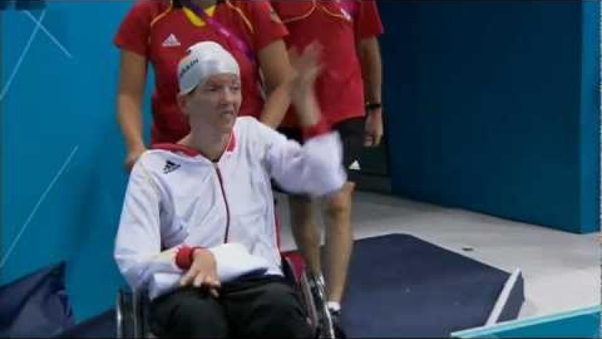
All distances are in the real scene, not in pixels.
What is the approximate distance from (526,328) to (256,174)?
3.31ft

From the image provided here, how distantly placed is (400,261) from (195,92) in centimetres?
344

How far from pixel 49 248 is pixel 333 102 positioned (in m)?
1.06

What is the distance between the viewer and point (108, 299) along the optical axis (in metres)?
7.05

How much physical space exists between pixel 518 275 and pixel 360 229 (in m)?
2.71

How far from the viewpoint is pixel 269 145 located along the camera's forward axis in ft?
17.2

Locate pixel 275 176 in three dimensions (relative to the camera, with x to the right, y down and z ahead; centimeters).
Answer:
(-7, 2, 526)

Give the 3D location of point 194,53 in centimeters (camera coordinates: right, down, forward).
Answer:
(-27, -29, 500)

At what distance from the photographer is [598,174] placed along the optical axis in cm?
973

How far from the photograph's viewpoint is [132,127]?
19.2ft

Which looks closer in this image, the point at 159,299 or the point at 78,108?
the point at 159,299

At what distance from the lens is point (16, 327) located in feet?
20.3

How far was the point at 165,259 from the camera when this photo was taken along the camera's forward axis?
473 centimetres

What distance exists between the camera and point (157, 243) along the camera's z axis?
4.86 meters

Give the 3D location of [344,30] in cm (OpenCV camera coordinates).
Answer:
(15, -47, 675)

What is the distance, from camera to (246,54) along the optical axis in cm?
596

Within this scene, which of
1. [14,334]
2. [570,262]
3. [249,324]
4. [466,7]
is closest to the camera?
[249,324]

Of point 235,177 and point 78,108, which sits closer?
point 235,177

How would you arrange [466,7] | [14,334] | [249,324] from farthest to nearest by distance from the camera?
[466,7] > [14,334] > [249,324]

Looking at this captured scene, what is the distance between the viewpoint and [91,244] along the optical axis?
22.4 feet

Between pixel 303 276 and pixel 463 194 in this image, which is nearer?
pixel 303 276

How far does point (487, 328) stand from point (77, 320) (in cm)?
255

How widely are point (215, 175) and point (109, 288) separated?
80.5 inches
